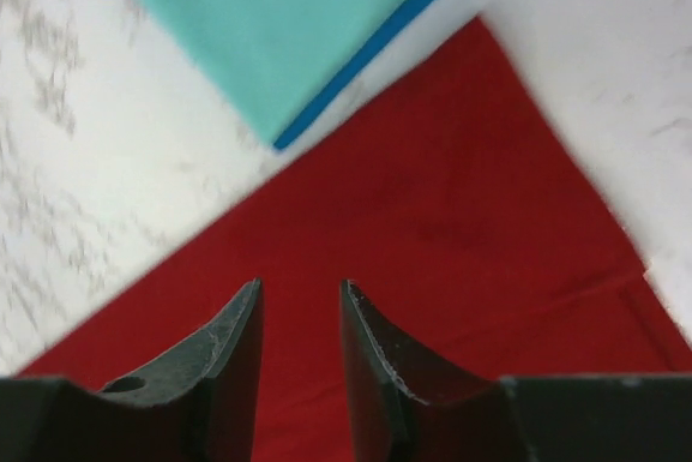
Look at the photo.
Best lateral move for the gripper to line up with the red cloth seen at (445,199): right.
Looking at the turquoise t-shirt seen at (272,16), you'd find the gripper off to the right in this shot.
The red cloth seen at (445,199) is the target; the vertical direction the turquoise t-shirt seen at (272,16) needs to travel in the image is down.
